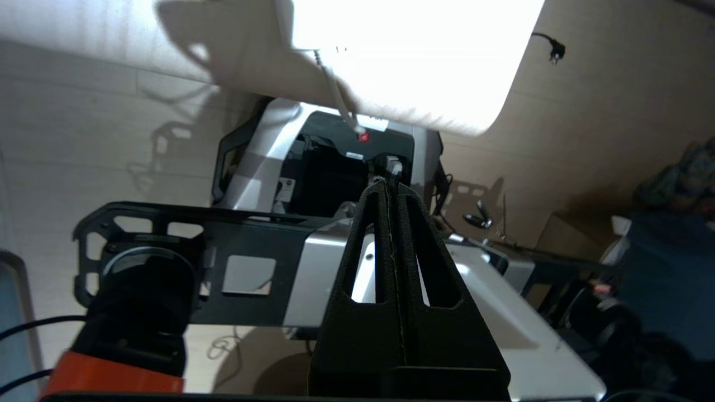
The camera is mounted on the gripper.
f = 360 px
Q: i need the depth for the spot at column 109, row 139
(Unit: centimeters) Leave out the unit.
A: 87.8
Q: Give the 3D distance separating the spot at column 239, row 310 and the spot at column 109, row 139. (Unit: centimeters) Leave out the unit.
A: 68.3
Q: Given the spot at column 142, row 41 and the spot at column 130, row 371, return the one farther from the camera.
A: spot at column 130, row 371
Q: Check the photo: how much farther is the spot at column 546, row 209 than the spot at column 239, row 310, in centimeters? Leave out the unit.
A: 87.3
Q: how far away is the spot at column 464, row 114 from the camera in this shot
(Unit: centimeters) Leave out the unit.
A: 33.1
